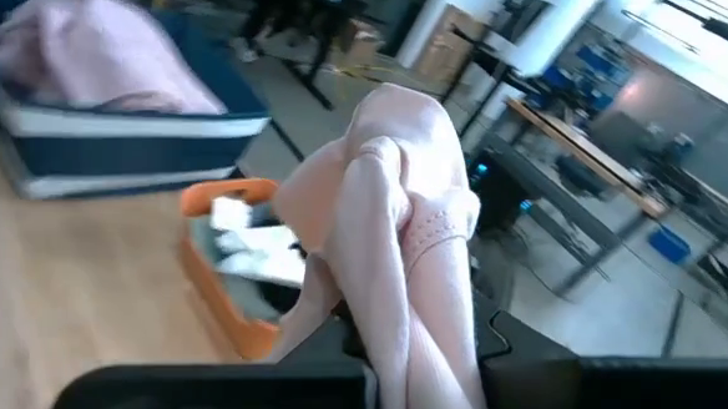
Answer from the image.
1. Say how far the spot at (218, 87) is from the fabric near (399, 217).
approximately 58.6 cm
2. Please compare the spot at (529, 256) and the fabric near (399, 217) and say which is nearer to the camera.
the fabric near (399, 217)
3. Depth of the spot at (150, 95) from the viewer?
approximately 41.9 cm
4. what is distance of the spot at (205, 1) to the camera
approximately 308.9 cm
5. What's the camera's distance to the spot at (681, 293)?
approximately 410.6 cm
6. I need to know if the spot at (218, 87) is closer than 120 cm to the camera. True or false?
true
